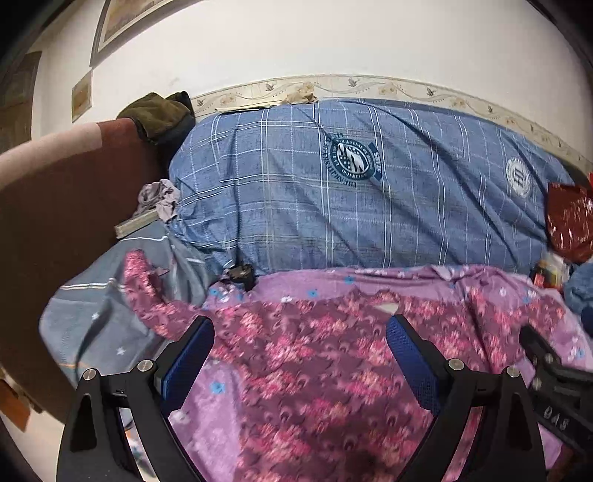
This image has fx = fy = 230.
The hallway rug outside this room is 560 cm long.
How far off is the spot at 156,113 from whoever took this picture?
=> 22.3 in
What's farther from the viewpoint: the spot at 290,72 or the spot at 343,101?
=> the spot at 290,72
Next: depth of the spot at 226,89 minus depth of the spot at 139,225.
=> 4.4 in
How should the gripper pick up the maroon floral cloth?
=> Pinch a raised fold gently and lift it slowly so the fabric doesn't snag or drag other things along.
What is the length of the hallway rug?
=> The hallway rug is 560 cm long.
How much distance separates the camera from the point @ 111,312?
=> 12.4 in
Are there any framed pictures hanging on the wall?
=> Yes, on the left side.
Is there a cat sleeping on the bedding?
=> No, there's no cat.
